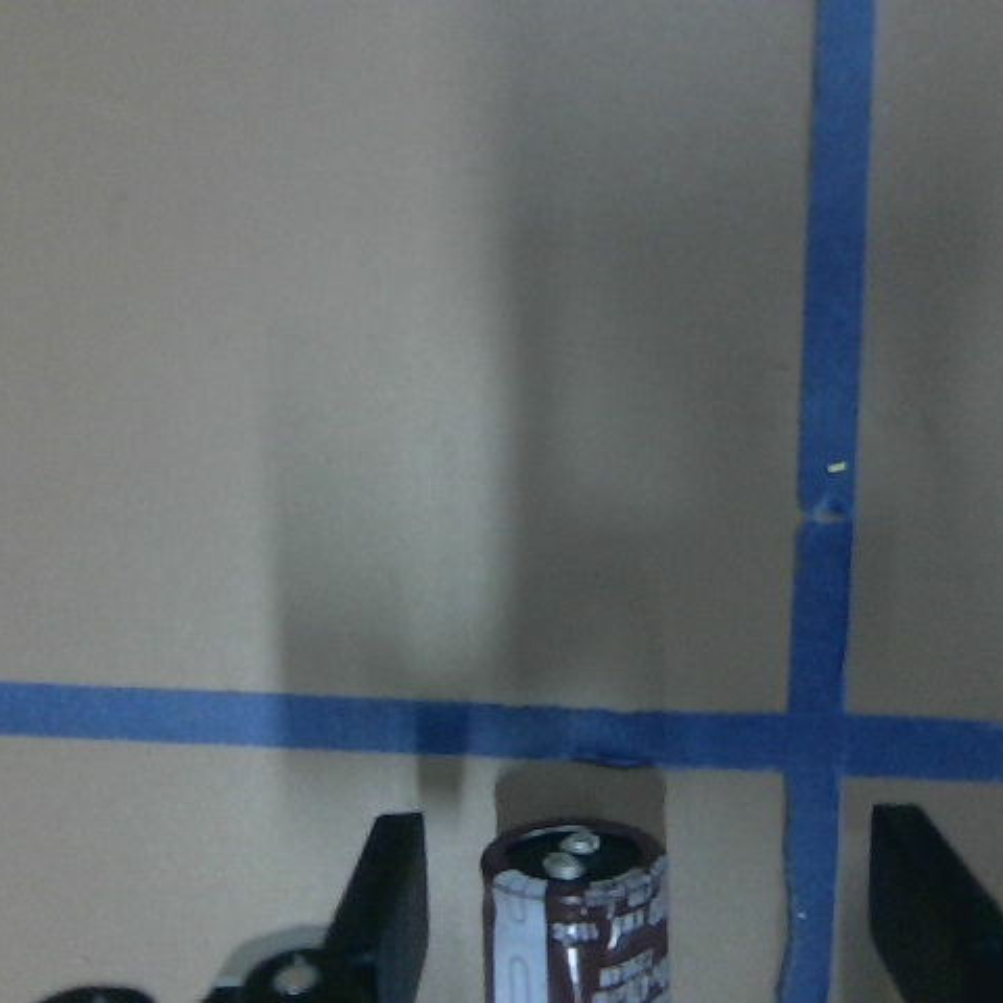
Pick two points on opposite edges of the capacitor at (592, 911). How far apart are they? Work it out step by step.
Actual span ≈ 2.9 cm
Edge pixels: (483, 911), (667, 911)
Span in pixels = 667 - 483 = 184 px
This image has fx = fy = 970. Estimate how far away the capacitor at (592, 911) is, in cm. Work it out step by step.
Distance from the camera = focal length × actual span / span in pixels = 970 × 2.9 / 184 = 15.3 cm
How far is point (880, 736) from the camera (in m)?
0.17
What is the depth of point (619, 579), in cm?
17.2
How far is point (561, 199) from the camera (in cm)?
16.9
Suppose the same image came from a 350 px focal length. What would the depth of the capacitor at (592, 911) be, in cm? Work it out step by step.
Distance from the camera = focal length × actual span / span in pixels = 350 × 2.9 / 184 = 5.5 cm
